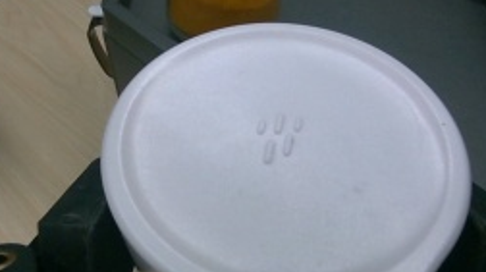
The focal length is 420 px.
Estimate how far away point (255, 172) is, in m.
0.073
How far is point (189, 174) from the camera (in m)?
0.073
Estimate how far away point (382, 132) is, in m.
0.077
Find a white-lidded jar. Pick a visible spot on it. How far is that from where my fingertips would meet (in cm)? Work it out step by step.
Where the fingertips would meet: at (260, 174), depth ≈ 11.2 cm
White-lidded jar: at (286, 159), depth ≈ 7.5 cm
Forward = object depth − fingertip depth = 7.5 − 11.2 = -3.7 cm
Right of the fingertips ≈ 0.2 cm
Down from the fingertips ≈ -0.5 cm
Total distance = √(forward² + right² + down²) = √((-3.7)² + 0.2² + (-0.5)²) = 3.7 cm
